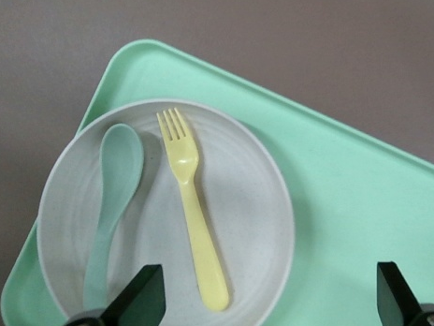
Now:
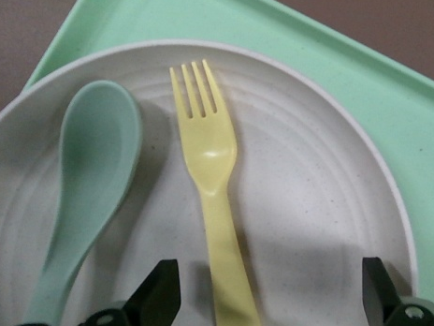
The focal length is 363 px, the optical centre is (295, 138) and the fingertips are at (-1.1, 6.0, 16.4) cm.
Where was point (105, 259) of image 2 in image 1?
[130, 220]
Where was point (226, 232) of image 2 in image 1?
[194, 204]
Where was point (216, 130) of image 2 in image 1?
[186, 147]
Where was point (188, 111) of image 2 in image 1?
[169, 136]
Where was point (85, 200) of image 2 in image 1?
[116, 191]
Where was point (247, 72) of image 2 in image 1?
[200, 113]
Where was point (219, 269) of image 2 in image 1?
[191, 221]
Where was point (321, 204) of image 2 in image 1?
[248, 186]
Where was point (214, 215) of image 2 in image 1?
[187, 195]
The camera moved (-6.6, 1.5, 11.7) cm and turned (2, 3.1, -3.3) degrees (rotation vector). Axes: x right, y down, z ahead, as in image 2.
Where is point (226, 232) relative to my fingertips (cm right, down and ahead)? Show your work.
Match in image 1: (194, 204)
Lens distortion: small
With the camera's turn undone = (194, 204) rotated by (-2, -3.1, 3.3) degrees = (168, 212)
Shift in x = 168 - 226 = -58 px
Pixels from centre = 168 - 295 = -127 px
Depth = (focal length · move right - pixels from centre · move ahead) / shift = (363 · (-6.6) - (-127) · 11.7) / (-58) = (-2395.8 - (-1485.9)) / (-58) = -909.9 / (-58) = 15.7 cm
Right of the camera = (x - centre x) · depth / focal length = (226 - 295) · 15.7 / 363 = -3.0 cm
Down from the camera = (y - centre y) · depth / focal length = (232 - 138) · 15.7 / 363 = 4.1 cm
From the fingertips = (right, down, depth) - fingertips = (-3.0, 4.1, 15.7) - (-1.1, 6.0, 16.4) = (-1.9, -1.9, -0.7) cm
Would closing now pinch that exact spot? no
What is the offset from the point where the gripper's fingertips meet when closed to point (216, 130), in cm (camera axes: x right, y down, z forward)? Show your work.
Match in image 1: (186, 147)
Lens distortion: small
With the camera's turn undone = (186, 147) rotated by (-2, -3.1, 3.3) degrees = (163, 153)
Shift in x = 163 - 216 = -53 px
Pixels from centre = 163 - 295 = -132 px
Depth = (focal length · move right - pixels from centre · move ahead) / shift = (363 · (-6.6) - (-132) · 11.7) / (-53) = (-2395.8 - (-1544.4)) / (-53) = -851.4 / (-53) = 16.1 cm
Right of the camera = (x - centre x) · depth / focal length = (216 - 295) · 16.1 / 363 = -3.5 cm
Down from the camera = (y - centre y) · depth / focal length = (130 - 138) · 16.1 / 363 = -0.4 cm
From the fingertips = (right, down, depth) - fingertips = (-3.5, -0.4, 16.1) - (-1.1, 6.0, 16.4) = (-2.4, -6.4, -0.3) cm
Would closing now pinch that exact spot? no
